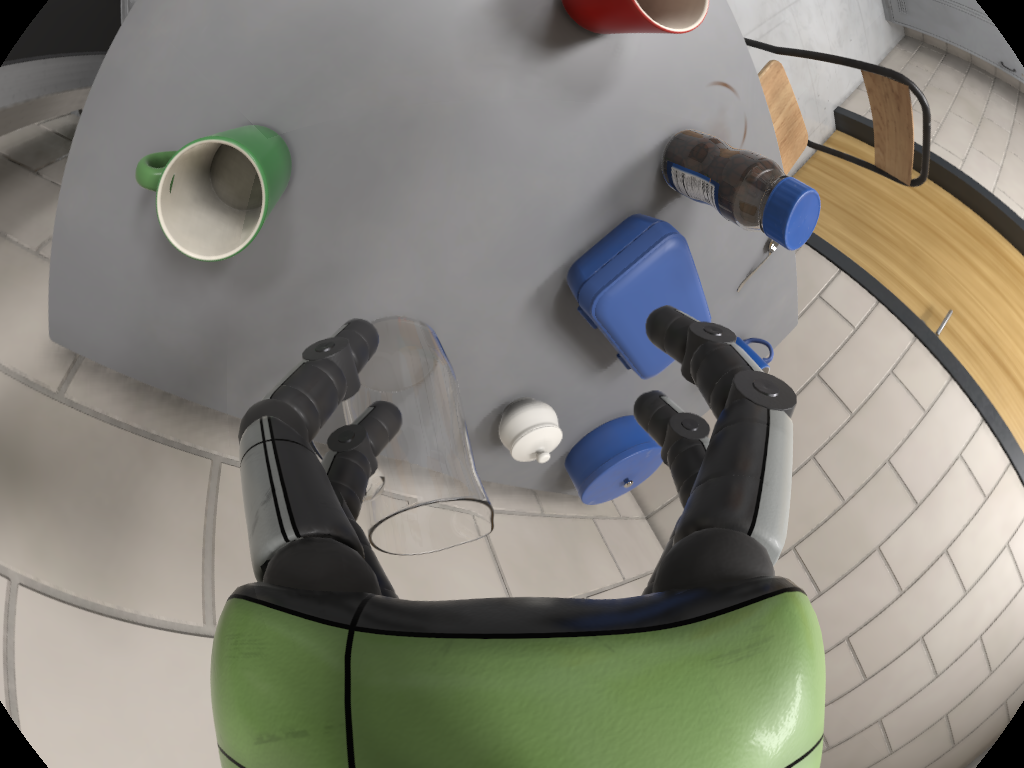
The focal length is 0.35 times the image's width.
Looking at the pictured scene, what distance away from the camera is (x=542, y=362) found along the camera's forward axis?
490mm

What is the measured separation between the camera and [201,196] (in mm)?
173

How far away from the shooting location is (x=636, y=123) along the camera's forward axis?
28.4 cm

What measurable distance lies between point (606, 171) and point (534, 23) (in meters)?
0.168

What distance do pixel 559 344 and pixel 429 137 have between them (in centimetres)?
30.6

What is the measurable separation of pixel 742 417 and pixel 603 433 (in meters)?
0.618

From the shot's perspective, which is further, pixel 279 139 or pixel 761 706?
pixel 279 139

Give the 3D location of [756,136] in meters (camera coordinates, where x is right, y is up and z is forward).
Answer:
(0.322, 0.326, 0.322)

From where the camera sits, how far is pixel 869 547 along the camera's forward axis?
65.9 centimetres

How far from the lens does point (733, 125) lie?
1.001 ft

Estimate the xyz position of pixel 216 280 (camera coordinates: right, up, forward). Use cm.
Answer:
(-27.3, 9.6, 24.8)

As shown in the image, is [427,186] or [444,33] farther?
[427,186]

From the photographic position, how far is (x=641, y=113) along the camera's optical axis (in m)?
0.277

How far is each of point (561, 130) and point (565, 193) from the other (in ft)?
0.217

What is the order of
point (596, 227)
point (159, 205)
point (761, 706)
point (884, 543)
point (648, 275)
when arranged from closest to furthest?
1. point (761, 706)
2. point (159, 205)
3. point (648, 275)
4. point (596, 227)
5. point (884, 543)

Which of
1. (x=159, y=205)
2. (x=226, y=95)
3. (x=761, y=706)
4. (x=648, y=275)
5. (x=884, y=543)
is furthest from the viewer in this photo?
(x=884, y=543)

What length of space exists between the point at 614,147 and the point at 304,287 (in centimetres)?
33.1

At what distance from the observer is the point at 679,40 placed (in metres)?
0.218

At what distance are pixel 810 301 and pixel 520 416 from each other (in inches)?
51.30

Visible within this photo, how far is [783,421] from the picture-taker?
6.1 cm

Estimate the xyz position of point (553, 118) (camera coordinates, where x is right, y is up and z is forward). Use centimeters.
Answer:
(3.7, 23.7, 26.3)

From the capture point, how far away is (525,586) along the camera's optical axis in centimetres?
56.2

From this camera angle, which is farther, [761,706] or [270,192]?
[270,192]
